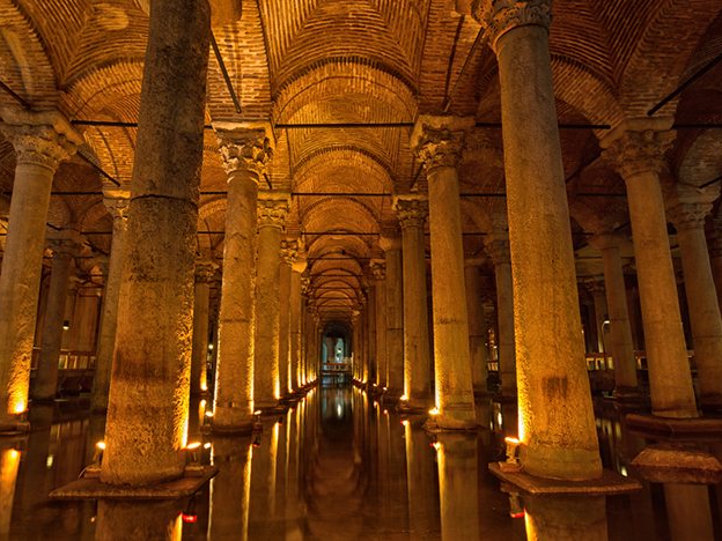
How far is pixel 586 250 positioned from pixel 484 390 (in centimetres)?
865

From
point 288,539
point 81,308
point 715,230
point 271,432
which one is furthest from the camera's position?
point 81,308

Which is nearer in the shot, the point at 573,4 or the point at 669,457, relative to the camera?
the point at 669,457

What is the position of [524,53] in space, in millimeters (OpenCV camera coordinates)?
(1824, -2423, 5374)

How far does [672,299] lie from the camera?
894 cm

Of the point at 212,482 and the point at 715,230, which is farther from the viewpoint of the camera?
the point at 715,230

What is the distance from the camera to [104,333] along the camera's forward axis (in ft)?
41.5

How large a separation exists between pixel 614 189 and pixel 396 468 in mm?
13953

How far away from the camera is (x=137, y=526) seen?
343cm

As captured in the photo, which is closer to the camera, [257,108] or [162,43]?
[162,43]

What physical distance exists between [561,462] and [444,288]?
4.46m

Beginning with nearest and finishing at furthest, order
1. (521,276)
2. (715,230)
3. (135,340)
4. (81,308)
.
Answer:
(135,340)
(521,276)
(715,230)
(81,308)

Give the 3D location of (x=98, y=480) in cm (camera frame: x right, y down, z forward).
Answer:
(-246, 197, 443)

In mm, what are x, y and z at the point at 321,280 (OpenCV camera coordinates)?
(-2741, 670, 32478)

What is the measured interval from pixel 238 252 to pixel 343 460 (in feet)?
14.1

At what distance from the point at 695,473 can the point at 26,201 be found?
1117 cm

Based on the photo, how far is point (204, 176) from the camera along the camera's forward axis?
16.7 meters

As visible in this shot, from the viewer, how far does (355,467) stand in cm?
583

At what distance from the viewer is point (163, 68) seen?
184 inches

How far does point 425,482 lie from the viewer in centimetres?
501

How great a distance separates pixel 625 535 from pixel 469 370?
5.33 m

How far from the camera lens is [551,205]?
494 cm

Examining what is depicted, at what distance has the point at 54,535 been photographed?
130 inches
